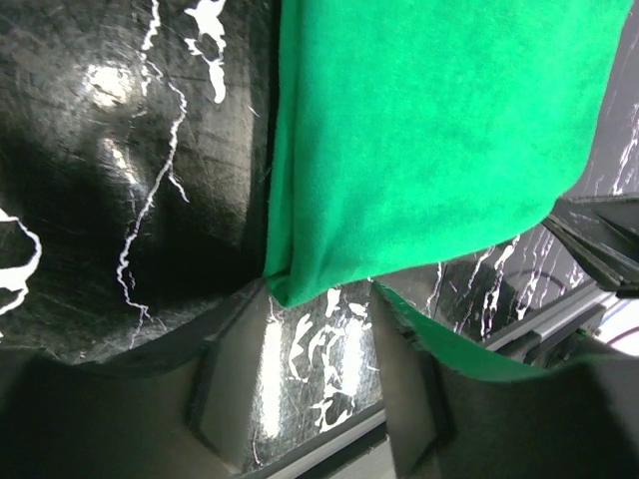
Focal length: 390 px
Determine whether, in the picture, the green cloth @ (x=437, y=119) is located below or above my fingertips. above
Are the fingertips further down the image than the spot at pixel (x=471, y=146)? yep
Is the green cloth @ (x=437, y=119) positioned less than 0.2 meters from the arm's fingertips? yep
